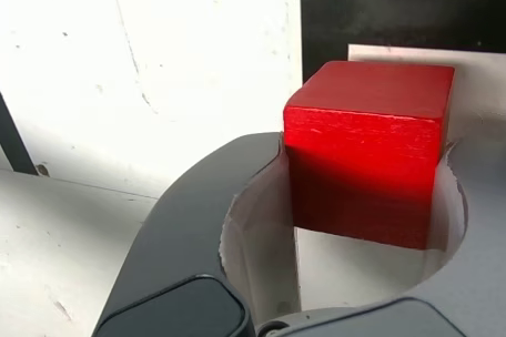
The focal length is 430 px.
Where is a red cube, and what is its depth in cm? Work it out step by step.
Position in the image: (365, 122)
Edge pixels: (285, 136), (438, 158)
Span in the image = √((438 − 285)² + (158 − 136)²) = 155 px
Physical span ≈ 3.9 cm
Depth = focal length × physical span ÷ span in the image = 430 × 3.9 ÷ 155 = 10.8 cm
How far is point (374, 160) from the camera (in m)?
0.109
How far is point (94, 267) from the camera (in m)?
0.300
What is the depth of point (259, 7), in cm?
16.1
